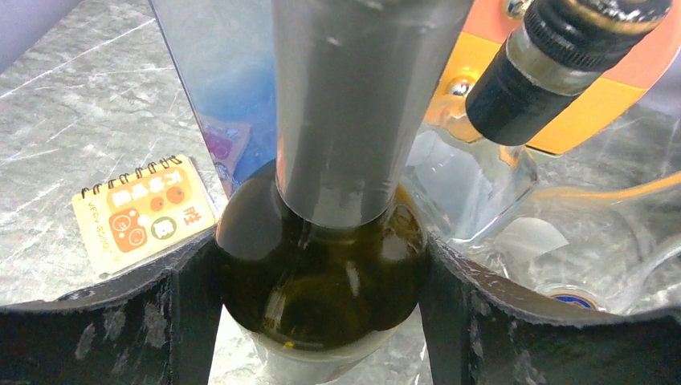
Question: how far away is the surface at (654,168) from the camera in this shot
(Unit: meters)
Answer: The depth of the surface at (654,168) is 0.429 meters.

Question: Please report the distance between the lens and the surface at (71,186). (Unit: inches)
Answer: The surface at (71,186) has a depth from the camera of 12.8 inches.

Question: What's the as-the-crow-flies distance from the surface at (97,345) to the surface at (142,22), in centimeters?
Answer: The distance of the surface at (97,345) from the surface at (142,22) is about 47.5 centimeters.

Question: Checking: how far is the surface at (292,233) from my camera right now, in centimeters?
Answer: From the viewpoint of this photo, the surface at (292,233) is 10.0 centimeters away.

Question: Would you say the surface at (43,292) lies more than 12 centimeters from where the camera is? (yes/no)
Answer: Yes

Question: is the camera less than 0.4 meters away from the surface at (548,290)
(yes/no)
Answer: Yes

